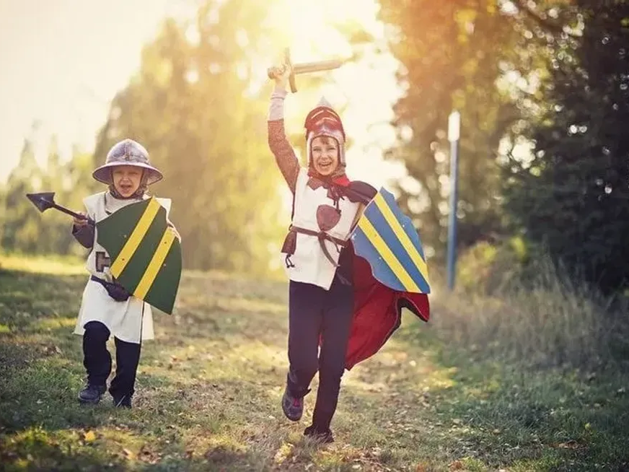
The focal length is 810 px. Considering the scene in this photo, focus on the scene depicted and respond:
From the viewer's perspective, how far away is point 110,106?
24.1 m

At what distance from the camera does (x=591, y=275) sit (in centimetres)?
1047

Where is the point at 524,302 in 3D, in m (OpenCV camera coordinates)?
(2.84, 0.90, 10.98)

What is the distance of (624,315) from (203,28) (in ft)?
59.3

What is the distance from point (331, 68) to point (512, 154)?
6.37 meters

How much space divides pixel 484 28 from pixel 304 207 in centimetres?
908

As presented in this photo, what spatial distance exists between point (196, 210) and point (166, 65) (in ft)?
14.6

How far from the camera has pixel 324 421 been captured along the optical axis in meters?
5.31

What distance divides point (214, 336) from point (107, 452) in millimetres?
5149

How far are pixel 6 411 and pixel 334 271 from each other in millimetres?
2141

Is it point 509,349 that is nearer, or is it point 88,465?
point 88,465

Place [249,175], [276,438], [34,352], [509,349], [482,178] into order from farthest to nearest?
[249,175]
[482,178]
[509,349]
[34,352]
[276,438]

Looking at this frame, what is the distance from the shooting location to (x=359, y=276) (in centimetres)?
569

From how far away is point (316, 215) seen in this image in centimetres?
530

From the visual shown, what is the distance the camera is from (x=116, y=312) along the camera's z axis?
5294 mm

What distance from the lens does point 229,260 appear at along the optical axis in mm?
27503

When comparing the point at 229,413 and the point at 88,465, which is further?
the point at 229,413

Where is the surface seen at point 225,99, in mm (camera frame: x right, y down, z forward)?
(-2718, -4170, 24831)

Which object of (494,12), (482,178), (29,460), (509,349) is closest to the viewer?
(29,460)

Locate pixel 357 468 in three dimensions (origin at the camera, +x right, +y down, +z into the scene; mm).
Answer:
(258, 1392, 4886)

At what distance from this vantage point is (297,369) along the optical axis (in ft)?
17.1

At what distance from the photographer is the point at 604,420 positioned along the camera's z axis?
644 cm
